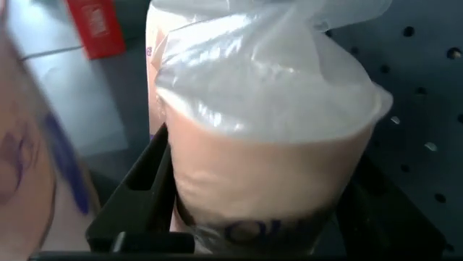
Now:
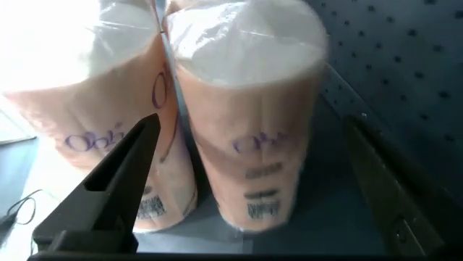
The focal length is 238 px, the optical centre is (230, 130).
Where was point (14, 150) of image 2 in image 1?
out of view
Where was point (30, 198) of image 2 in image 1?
out of view
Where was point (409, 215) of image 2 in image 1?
on the gripper
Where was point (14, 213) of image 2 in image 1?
out of view
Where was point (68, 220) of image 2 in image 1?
on the gripper
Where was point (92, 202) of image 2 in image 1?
on the gripper
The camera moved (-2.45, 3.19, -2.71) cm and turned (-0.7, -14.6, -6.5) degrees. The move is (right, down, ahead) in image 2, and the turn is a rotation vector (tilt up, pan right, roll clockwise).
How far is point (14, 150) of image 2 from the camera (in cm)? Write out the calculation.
Same point in image 1: out of view, so can't triangulate
Estimated depth ~ 33.1 cm
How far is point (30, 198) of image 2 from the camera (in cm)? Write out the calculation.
Same point in image 1: out of view, so can't triangulate
Estimated depth ~ 28.6 cm
